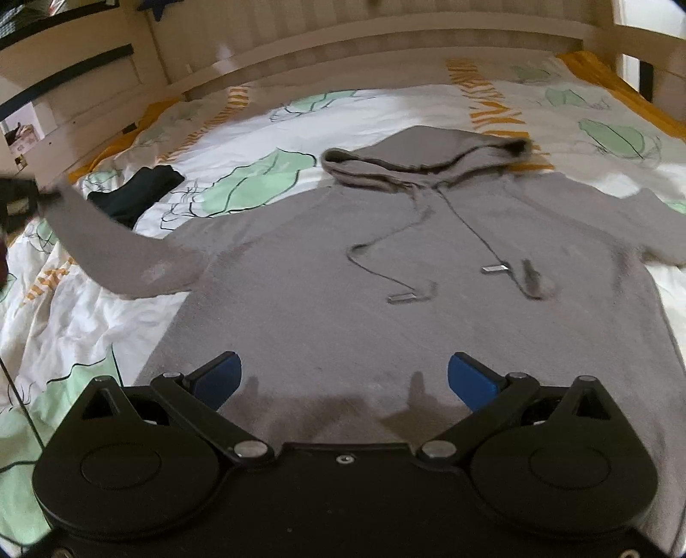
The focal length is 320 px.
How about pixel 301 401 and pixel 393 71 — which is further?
pixel 393 71

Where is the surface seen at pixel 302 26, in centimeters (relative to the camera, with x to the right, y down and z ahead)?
(-17.5, -96.9, 91.1)

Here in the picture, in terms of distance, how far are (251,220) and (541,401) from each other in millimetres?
369

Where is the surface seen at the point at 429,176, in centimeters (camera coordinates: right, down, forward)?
(9.7, -12.7, 35.6)

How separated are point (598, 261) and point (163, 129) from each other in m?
1.25

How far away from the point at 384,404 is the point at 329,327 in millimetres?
75

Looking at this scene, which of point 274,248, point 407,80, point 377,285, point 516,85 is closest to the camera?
point 377,285

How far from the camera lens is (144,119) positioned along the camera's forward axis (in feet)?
3.33

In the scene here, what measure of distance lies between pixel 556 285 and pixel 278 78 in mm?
1236

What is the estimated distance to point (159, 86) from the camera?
1074 millimetres

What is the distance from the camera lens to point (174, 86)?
110.1cm

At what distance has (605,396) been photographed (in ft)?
0.21

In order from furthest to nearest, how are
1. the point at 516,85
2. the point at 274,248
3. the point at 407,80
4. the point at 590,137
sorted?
the point at 407,80 → the point at 516,85 → the point at 590,137 → the point at 274,248

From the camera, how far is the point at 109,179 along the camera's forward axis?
0.70m

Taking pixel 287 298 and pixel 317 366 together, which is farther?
pixel 287 298

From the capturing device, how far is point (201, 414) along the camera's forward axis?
0.07 metres

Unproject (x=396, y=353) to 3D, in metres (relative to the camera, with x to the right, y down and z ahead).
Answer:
(0.032, 0.046, 0.205)

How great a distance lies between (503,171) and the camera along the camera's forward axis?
0.33 meters

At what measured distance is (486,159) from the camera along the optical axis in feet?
1.06

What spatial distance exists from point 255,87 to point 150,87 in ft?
1.77

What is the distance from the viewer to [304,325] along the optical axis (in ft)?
0.79

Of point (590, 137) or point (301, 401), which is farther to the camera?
point (590, 137)

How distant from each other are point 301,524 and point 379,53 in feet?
4.06
